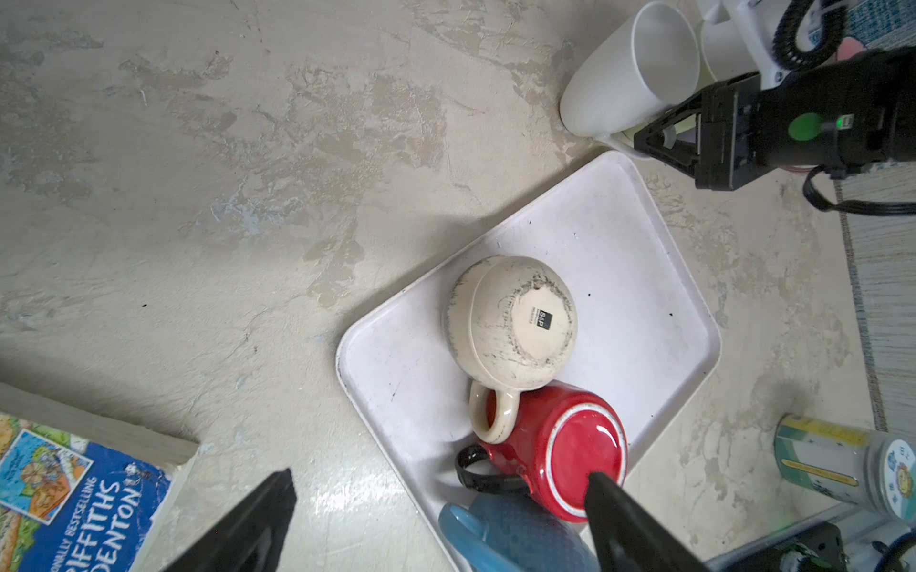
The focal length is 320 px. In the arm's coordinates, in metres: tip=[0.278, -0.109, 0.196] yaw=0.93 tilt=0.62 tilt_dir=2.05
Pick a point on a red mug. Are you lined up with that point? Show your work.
Red mug: pixel (570, 451)
Going straight down, the gripper lands at: (371, 359)
Gap right in the picture ~ 0.128 m
Gap up in the picture ~ -0.053 m
Picture right, in the arm's axes = (cos(yaw), sin(yaw)) = (cos(0.93), sin(0.93)) = (0.598, 0.802)
Picture up, in the arm's axes = (-sin(yaw), cos(yaw)) = (-0.802, 0.598)
Move = gap right * picture right + gap up * picture up = 0.128 * (0.598, 0.802) + (-0.053) * (-0.802, 0.598) = (0.119, 0.071) m
New position = tip + move = (0.278, -0.109) + (0.119, 0.071) = (0.397, -0.038) m
Distance to move = sqrt(0.119**2 + 0.071**2) = 0.139 m
Lined up (within 0.02 m)? 0.139 >= 0.02, so no
